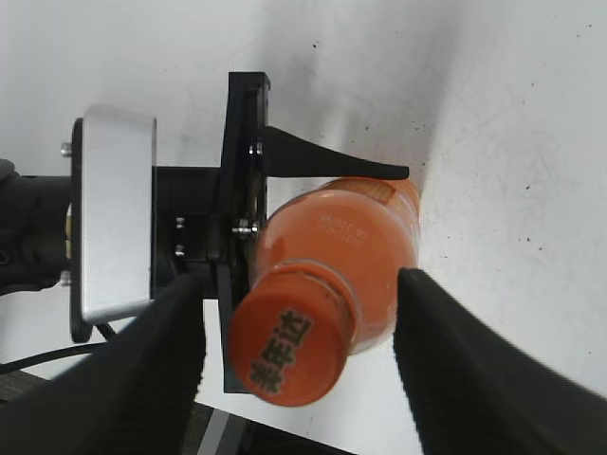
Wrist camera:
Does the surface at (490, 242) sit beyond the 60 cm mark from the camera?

No

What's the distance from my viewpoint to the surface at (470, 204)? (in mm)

323

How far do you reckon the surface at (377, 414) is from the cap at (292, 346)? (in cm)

29.0

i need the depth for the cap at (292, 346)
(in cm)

10.3

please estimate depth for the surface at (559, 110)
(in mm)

303

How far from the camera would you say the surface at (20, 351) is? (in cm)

43.0

